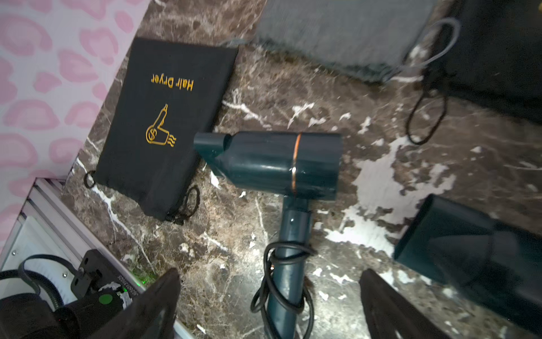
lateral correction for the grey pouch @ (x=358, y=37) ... right
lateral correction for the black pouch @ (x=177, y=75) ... left
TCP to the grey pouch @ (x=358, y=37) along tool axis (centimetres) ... 21.0
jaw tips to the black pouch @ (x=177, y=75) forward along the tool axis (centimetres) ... 27.1
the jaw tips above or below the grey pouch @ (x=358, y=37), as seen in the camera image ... below
